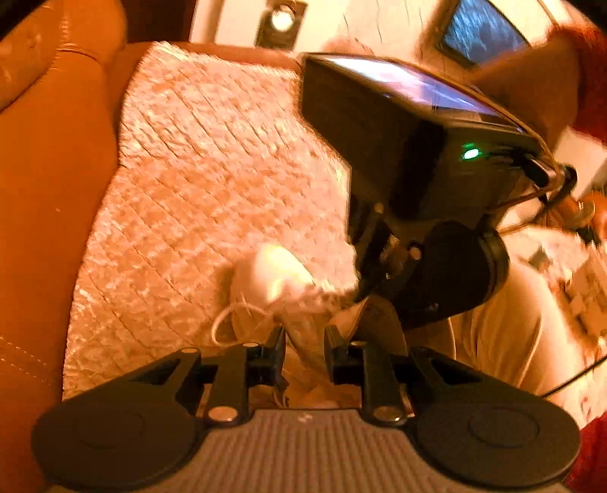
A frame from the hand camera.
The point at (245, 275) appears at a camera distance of 334 millimeters.
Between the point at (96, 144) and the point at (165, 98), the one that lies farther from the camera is the point at (165, 98).
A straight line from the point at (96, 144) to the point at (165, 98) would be 180 millimeters long.
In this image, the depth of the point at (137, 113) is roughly 443 millimeters.
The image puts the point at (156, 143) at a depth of 490 millimeters.
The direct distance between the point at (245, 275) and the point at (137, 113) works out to 441 millimeters.
